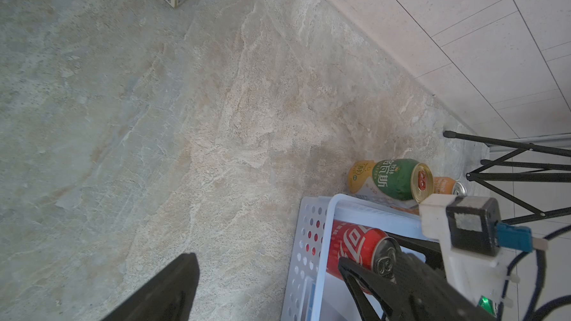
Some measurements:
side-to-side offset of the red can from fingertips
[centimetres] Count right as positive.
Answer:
6.6
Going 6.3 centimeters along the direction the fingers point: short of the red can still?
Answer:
yes
